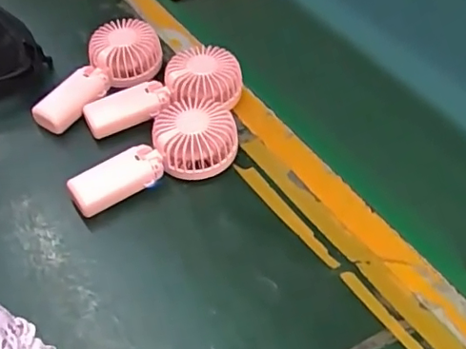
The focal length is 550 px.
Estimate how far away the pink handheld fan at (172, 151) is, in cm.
56.8
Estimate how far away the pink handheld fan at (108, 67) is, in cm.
65.2
